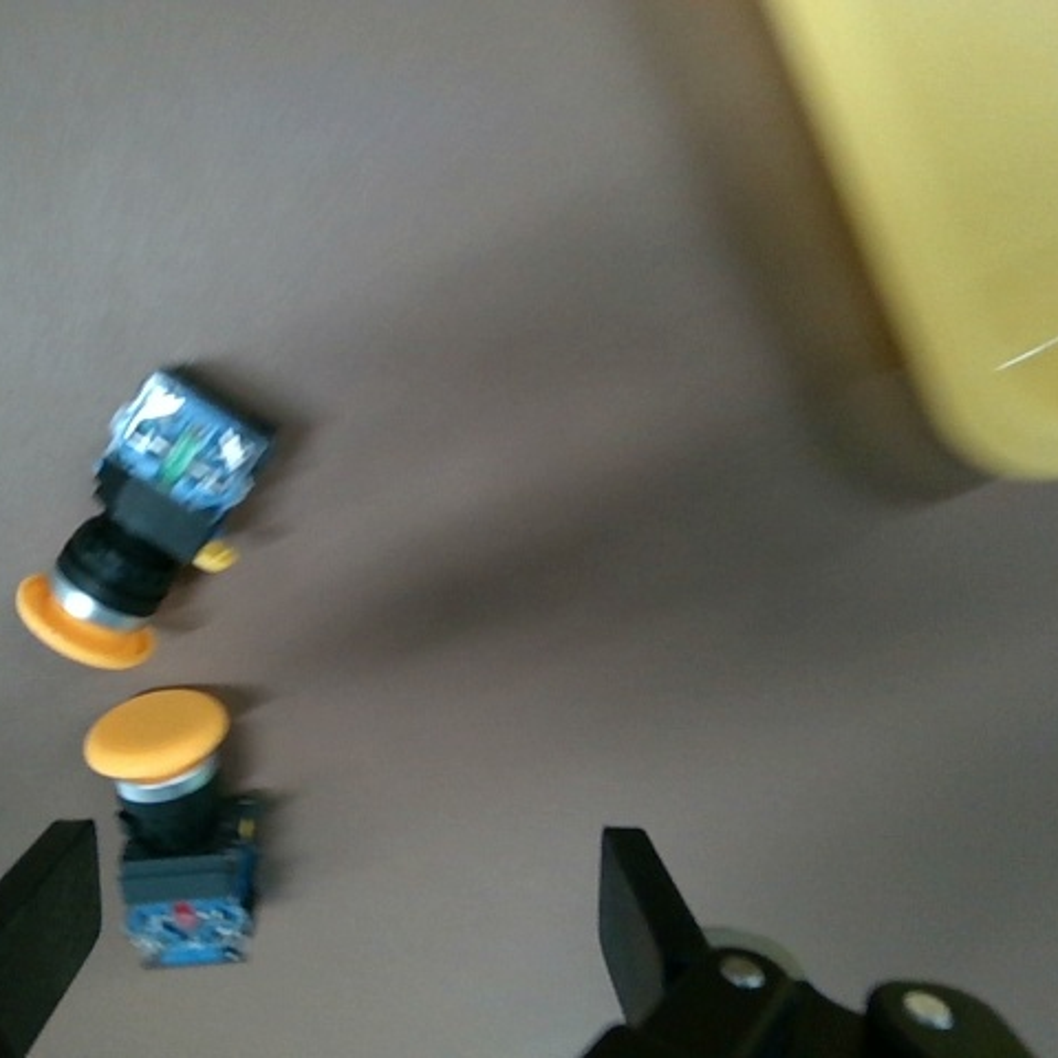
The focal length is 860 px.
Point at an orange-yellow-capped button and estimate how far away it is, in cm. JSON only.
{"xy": [155, 737], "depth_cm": 24.1}
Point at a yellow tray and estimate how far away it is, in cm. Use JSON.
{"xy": [959, 111], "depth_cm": 21.4}
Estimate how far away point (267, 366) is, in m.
0.232
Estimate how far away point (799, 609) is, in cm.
25.4
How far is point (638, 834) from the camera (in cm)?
14.1
